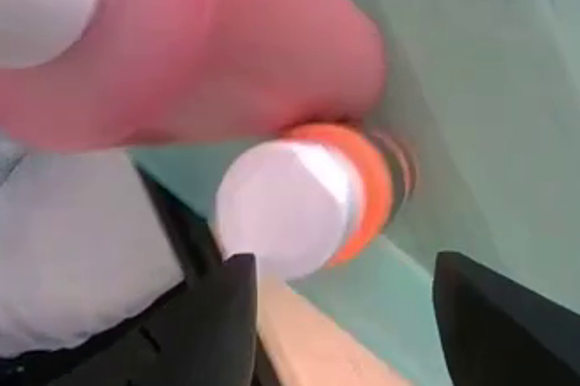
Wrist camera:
If the image were cropped to keep only x >= width / 2, would the pink white-capped bottle at (185, 32) be cut out?
1: no
2: yes
2: yes
Which direction, as seen by the camera, would carry the small orange white-capped bottle at (325, 198) toward the pink white-capped bottle at (185, 32) rather than away from it: right or left?
1: left
2: right
1: left
Ranking the objects by how close they appear to the image's bottom edge, closest first, does the small orange white-capped bottle at (325, 198) rank above the pink white-capped bottle at (185, 32)?
1: no
2: yes
2: yes
If a loop walks image rows from top to bottom, which of the pink white-capped bottle at (185, 32) or the small orange white-capped bottle at (325, 198) does it hit first?
1: the pink white-capped bottle
2: the small orange white-capped bottle
1: the pink white-capped bottle
